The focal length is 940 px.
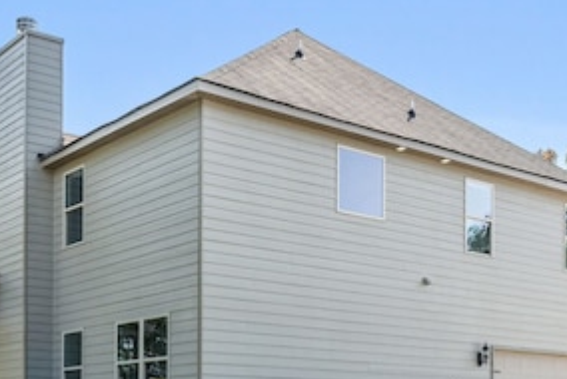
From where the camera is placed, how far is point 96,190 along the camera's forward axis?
17491mm

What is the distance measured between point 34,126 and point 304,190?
621cm

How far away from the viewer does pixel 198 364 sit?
1423 centimetres

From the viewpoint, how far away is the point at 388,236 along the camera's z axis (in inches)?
672

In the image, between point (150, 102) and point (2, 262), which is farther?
point (2, 262)

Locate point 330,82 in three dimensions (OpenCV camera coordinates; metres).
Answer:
(0.90, -2.03, 18.16)

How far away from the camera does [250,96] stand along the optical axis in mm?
15191

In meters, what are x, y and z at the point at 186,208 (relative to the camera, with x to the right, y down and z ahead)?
(-1.54, 0.31, 14.94)

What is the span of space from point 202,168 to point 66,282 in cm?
502

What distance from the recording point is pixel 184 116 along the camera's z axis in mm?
15309

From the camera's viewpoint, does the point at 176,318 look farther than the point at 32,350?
No

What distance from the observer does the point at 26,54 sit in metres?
19.1

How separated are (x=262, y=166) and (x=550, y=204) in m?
8.02

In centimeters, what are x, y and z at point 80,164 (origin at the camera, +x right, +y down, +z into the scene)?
(-387, -47, 1802)

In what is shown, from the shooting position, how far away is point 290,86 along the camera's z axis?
1662 centimetres

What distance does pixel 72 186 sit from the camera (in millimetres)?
18316

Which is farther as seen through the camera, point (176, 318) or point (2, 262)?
point (2, 262)

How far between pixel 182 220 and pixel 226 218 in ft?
2.40

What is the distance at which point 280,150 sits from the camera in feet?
51.7

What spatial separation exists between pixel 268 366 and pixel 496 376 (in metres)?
6.05

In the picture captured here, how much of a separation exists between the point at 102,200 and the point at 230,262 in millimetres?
3640
